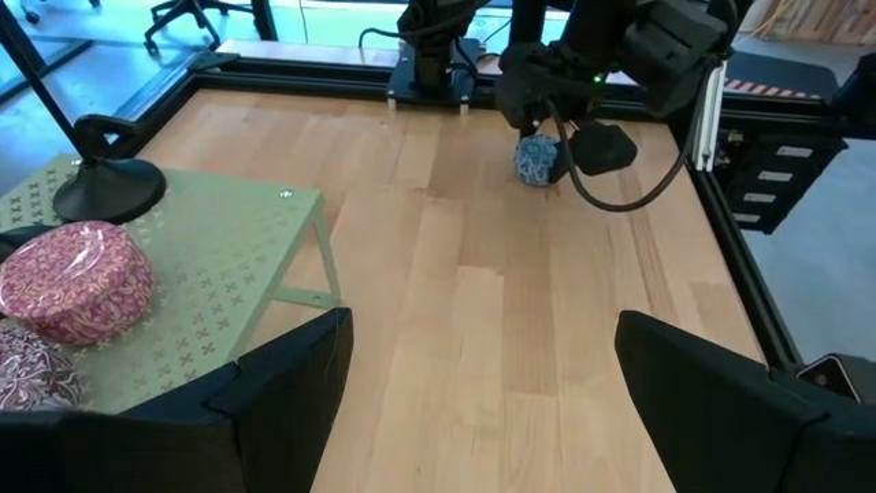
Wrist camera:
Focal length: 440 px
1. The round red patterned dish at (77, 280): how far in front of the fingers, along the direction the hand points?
About 10 centimetres.
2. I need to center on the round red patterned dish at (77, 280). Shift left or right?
Confirmed: left.
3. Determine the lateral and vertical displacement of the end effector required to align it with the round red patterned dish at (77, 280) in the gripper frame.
Go 19 centimetres left and 3 centimetres down.
